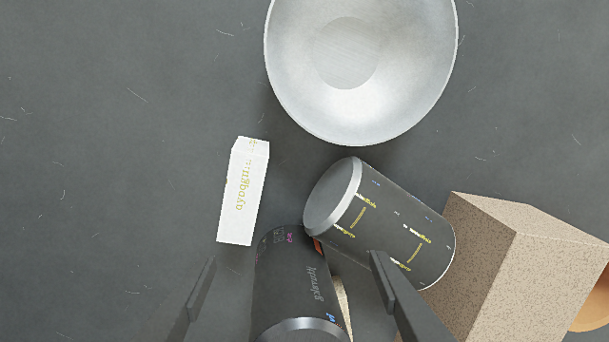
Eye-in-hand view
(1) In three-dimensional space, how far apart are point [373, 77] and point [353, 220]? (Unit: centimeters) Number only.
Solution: 12
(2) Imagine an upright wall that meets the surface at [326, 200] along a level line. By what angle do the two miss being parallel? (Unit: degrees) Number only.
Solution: 0
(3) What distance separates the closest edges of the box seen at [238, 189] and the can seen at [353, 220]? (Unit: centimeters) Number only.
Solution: 4
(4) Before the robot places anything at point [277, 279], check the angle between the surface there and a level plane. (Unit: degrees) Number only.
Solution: 90
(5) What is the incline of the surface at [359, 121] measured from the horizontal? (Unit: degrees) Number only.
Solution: 46
